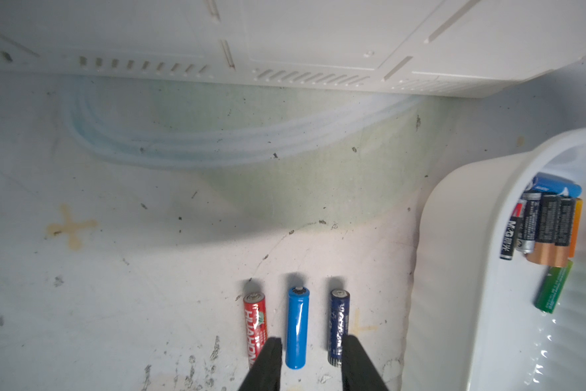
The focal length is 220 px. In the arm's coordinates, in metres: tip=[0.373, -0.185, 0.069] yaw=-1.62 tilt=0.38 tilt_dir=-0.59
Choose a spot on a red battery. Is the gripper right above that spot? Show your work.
Red battery: at (255, 299)
Going straight down, the gripper lands at: (295, 279)
Error right in the picture ≈ -0.027 m
Error up in the picture ≈ -0.007 m
Picture right, in the arm's axes = (cos(yaw), sin(yaw)) = (cos(-1.62), sin(-1.62)) = (-0.049, -0.999)
Picture up, in the arm's axes = (-sin(yaw), cos(yaw)) = (0.999, -0.049)
Move = error right · picture right + error up · picture up = -0.027 · (-0.049, -0.999) + (-0.007) · (0.999, -0.049) = (-0.006, 0.027) m
Goal = tip + move = (0.373, -0.185) + (-0.006, 0.027) = (0.367, -0.158) m
Length of the move = √((-0.006)² + 0.027²) = 0.028 m
Lined up (within 0.02 m)? 0.028 ≥ 0.02, so no
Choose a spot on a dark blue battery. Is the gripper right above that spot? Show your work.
Dark blue battery: at (339, 315)
Going straight down, the gripper lands at: (295, 279)
Error right in the picture ≈ 0.026 m
Error up in the picture ≈ -0.022 m
Picture right, in the arm's axes = (cos(yaw), sin(yaw)) = (cos(-1.62), sin(-1.62)) = (-0.049, -0.999)
Picture up, in the arm's axes = (-sin(yaw), cos(yaw)) = (0.999, -0.049)
Move = error right · picture right + error up · picture up = 0.026 · (-0.049, -0.999) + (-0.022) · (0.999, -0.049) = (-0.023, -0.025) m
Goal = tip + move = (0.373, -0.185) + (-0.023, -0.025) = (0.350, -0.210) m
Length of the move = √((-0.023)² + (-0.025)²) = 0.034 m
Lined up (within 0.02 m)? 0.034 ≥ 0.02, so no
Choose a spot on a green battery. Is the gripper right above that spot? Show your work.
Green battery: at (557, 272)
Going straight down, the gripper lands at: (295, 279)
Error right in the picture ≈ 0.205 m
Error up in the picture ≈ -0.009 m, ignoring height (the point only appears above the landing spot because of the viewpoint)
Picture right, in the arm's axes = (cos(yaw), sin(yaw)) = (cos(-1.62), sin(-1.62)) = (-0.049, -0.999)
Picture up, in the arm's axes = (-sin(yaw), cos(yaw)) = (0.999, -0.049)
Move = error right · picture right + error up · picture up = 0.205 · (-0.049, -0.999) + (-0.009) · (0.999, -0.049) = (-0.019, -0.204) m
Goal = tip + move = (0.373, -0.185) + (-0.019, -0.204) = (0.354, -0.389) m
Length of the move = √((-0.019)² + (-0.204)²) = 0.205 m
Lined up (within 0.02 m)? 0.205 ≥ 0.02, so no
